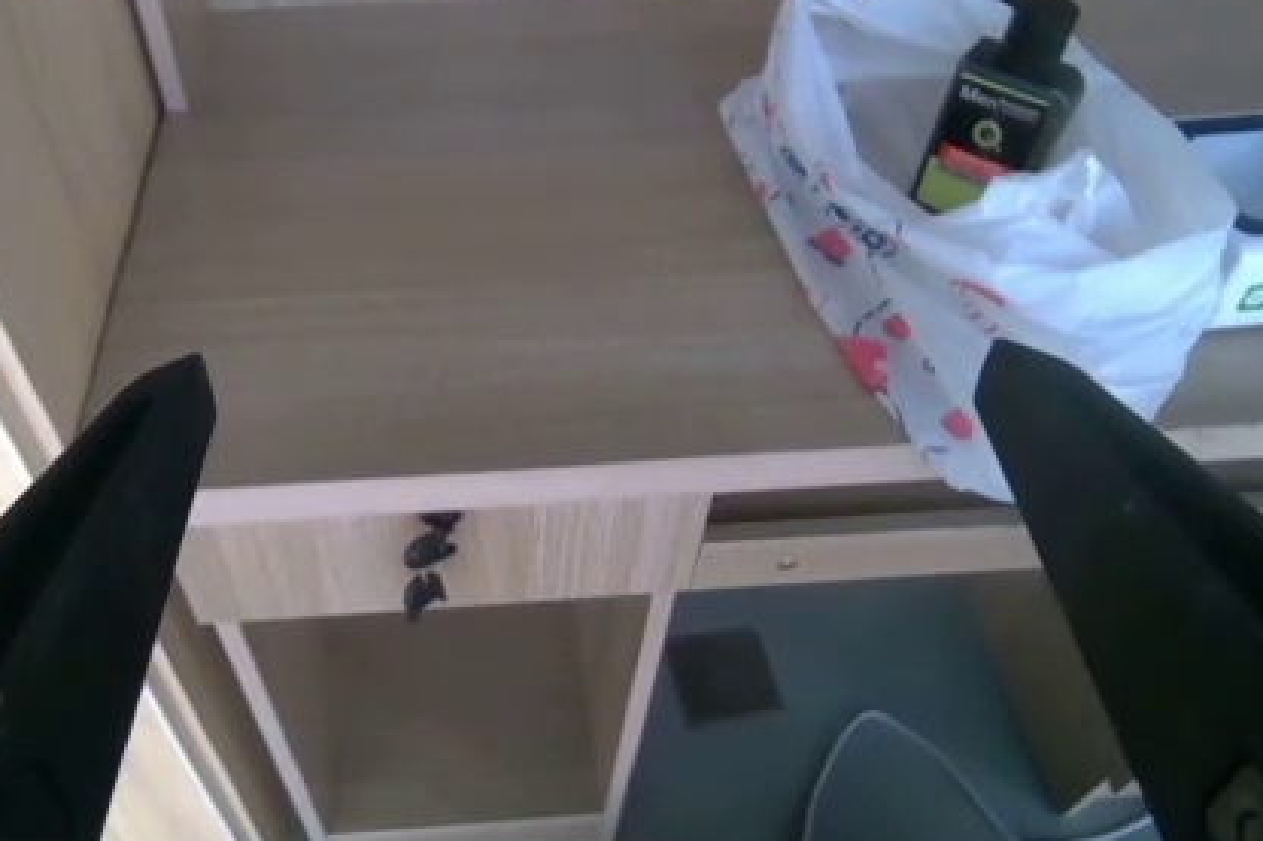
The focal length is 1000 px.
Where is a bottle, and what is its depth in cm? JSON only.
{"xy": [1015, 86], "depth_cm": 53.3}
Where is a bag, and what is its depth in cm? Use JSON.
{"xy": [1067, 265], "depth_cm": 41.1}
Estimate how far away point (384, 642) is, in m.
1.065
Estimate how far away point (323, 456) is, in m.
0.484
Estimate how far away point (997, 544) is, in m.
0.599
